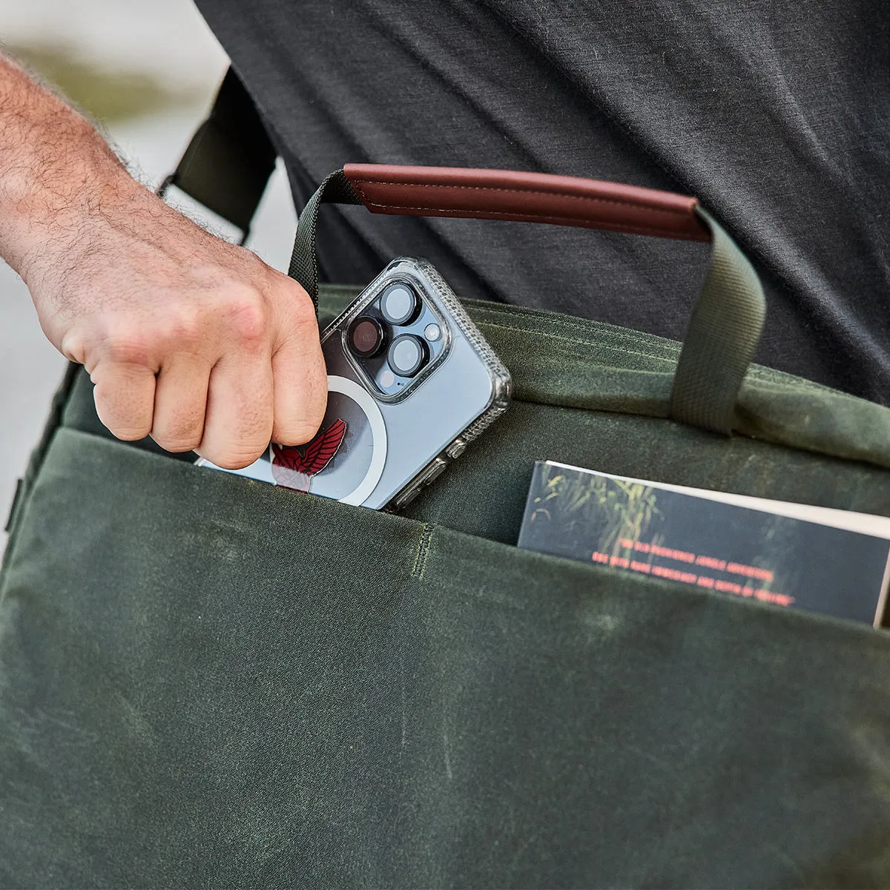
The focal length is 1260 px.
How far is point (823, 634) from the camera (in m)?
0.46
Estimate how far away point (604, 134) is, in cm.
60.7
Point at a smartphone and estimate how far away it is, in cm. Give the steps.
Location: (392, 393)
Edges: (323, 495), (457, 300)
Span in the image = sqrt((457 - 323)^2 + (495 - 300)^2) = 237 px
Physical span: about 10.5 cm
Depth = focal length * physical span / span in the image = 1260 * 10.5 / 237 = 55.8 cm
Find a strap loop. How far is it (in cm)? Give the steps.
Location: (606, 208)
Edges: (335, 172), (762, 325)
Span in the image = sqrt((762 - 335)^2 + (325 - 172)^2) = 454 px
Physical span: about 18.2 cm
Depth = focal length * physical span / span in the image = 1260 * 18.2 / 454 = 50.5 cm
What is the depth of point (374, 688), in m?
0.53
